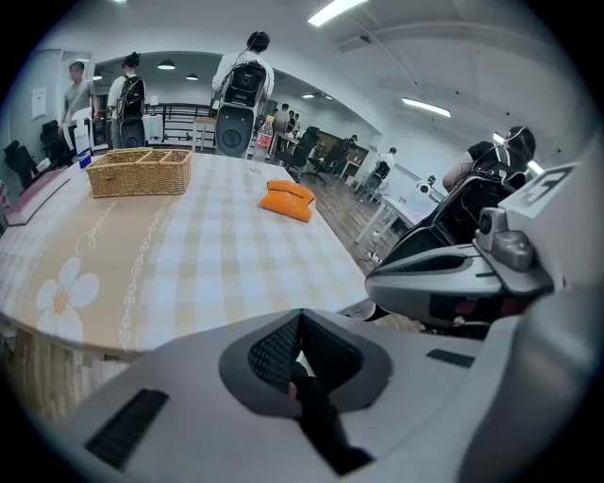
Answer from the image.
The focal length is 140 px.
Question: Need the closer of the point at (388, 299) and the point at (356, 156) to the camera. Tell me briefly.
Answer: The point at (388, 299), by the look of it.

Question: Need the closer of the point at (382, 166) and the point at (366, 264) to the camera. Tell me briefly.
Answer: The point at (366, 264), by the look of it.

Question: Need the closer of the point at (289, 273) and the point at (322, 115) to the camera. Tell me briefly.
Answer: The point at (289, 273), by the look of it.

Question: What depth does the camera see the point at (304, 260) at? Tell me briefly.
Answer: Close to 1.0 ft.

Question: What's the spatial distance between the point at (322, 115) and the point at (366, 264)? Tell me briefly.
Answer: ~17.7 ft

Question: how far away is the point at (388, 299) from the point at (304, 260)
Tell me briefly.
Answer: Looks like 0.7 ft.

